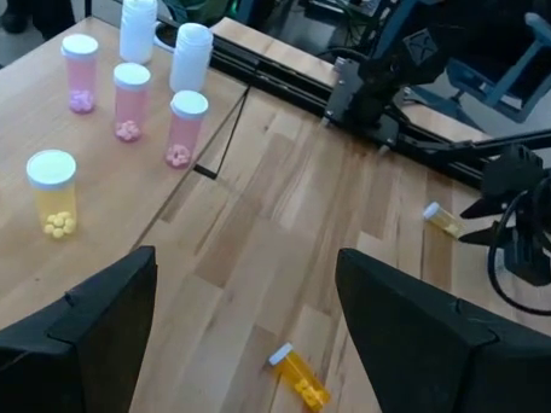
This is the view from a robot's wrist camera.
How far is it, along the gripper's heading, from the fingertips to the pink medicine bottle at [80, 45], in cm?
22.2

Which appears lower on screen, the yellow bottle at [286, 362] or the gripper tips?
The yellow bottle at [286, 362].

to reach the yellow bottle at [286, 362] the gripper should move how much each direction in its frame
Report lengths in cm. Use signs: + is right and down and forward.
5.5, 22.2, 20.5

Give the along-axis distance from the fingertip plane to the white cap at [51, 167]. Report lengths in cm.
11.6

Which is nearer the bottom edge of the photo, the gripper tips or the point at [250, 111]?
The gripper tips.

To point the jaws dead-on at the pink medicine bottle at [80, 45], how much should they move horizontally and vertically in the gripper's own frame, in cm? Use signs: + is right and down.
-11.7, -6.4

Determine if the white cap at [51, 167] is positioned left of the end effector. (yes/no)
Yes.

